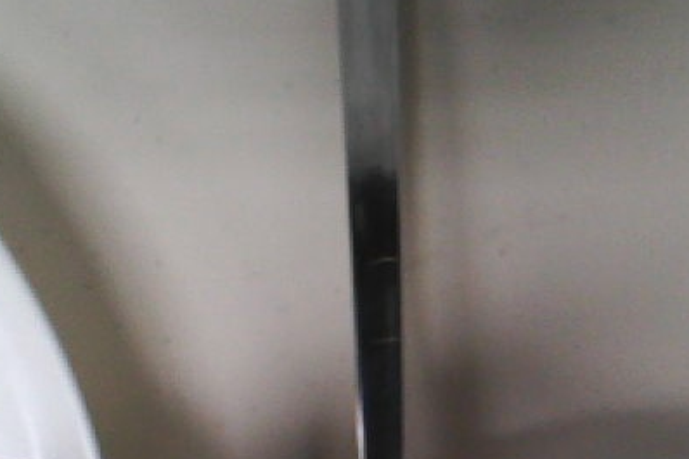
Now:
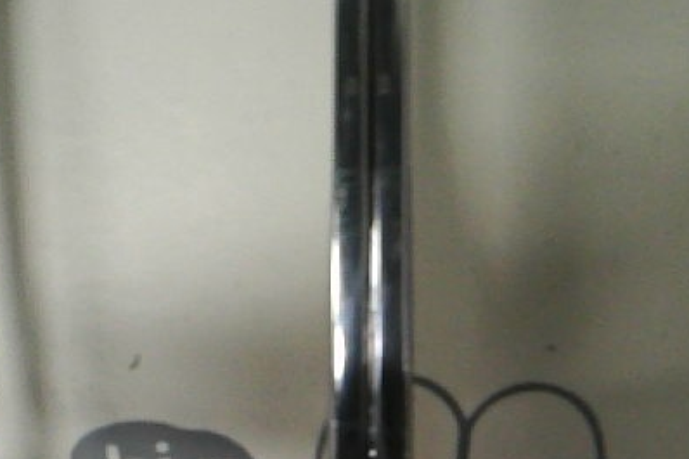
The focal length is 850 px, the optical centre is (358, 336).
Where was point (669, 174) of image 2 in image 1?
out of view
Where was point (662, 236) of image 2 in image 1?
out of view
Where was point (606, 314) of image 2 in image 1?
out of view
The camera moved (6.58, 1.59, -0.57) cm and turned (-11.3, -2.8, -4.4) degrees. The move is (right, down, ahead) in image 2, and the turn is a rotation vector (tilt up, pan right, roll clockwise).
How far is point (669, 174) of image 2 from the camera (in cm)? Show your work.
Same point in image 1: out of view, so can't triangulate
Estimated depth ~ 12.7 cm
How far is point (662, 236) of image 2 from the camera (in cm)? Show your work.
Same point in image 1: out of view, so can't triangulate
Estimated depth ~ 12.9 cm
